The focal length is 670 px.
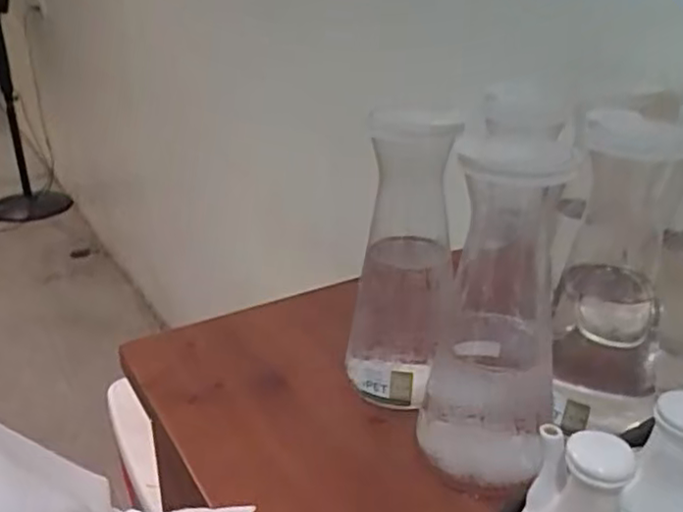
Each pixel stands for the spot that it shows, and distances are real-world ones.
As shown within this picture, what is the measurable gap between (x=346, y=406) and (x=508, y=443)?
13.4 cm

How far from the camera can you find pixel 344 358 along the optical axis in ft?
1.95

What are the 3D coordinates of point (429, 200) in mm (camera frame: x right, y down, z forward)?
(69, -44, 534)

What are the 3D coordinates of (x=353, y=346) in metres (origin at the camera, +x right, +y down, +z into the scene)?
(0.011, 0.080, 0.595)

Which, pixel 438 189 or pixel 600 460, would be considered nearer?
pixel 600 460

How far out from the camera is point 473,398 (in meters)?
0.53

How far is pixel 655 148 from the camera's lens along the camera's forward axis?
506mm

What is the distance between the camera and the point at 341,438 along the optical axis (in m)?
0.54

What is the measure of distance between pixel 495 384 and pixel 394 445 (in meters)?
0.09

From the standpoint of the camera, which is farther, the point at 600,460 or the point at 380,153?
the point at 380,153

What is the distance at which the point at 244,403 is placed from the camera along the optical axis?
56.1cm

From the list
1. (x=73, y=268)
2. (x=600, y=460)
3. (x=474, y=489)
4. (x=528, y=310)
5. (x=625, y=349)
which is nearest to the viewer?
(x=600, y=460)

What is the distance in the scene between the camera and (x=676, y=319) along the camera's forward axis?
2.072 feet

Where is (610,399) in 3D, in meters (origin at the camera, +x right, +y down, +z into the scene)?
(0.222, 0.118, 0.556)

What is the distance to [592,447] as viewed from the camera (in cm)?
38.4

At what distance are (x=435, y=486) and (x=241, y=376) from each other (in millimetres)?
198

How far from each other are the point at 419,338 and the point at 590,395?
0.494ft

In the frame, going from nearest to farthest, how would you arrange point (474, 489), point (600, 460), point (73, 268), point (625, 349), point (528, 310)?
point (600, 460)
point (474, 489)
point (528, 310)
point (625, 349)
point (73, 268)

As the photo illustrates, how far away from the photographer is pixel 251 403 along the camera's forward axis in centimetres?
56.1

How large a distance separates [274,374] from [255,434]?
0.06 m

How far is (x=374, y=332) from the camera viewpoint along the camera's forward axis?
22.75 inches

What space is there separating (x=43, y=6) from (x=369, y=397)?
239.6 cm

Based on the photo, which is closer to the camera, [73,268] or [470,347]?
[470,347]
